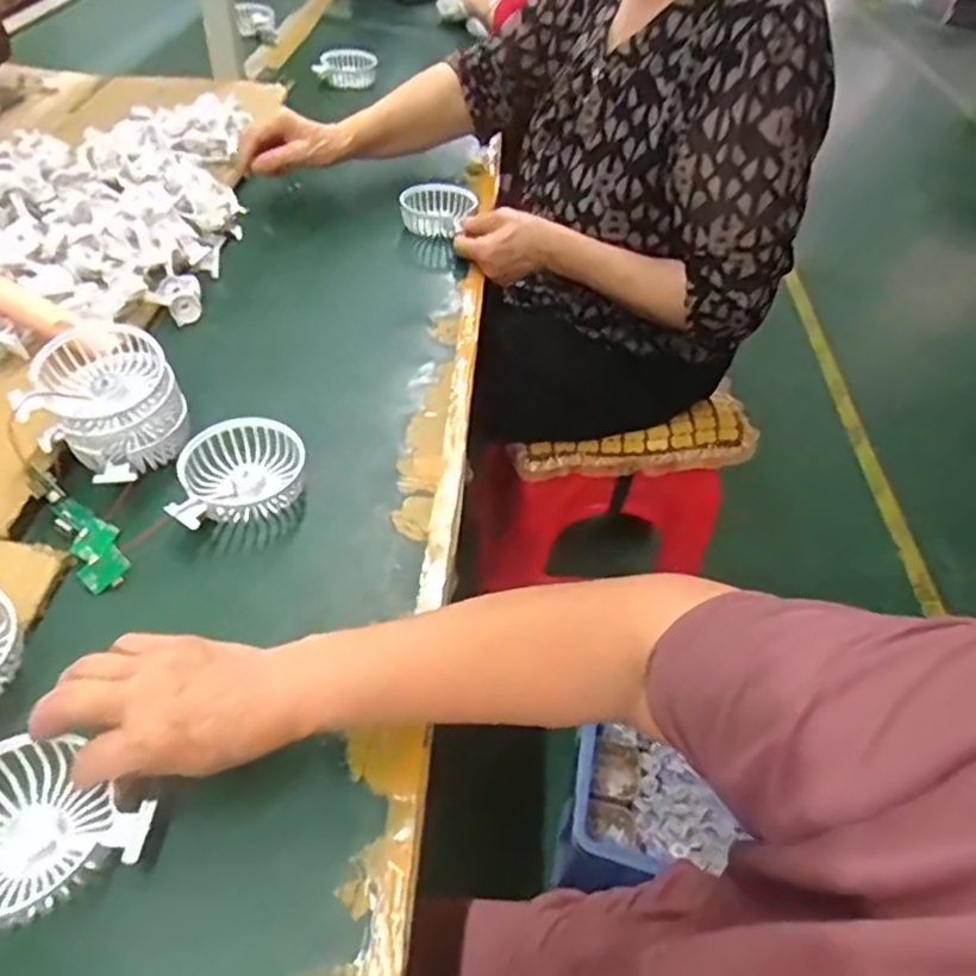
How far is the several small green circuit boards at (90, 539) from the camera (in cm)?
48.8
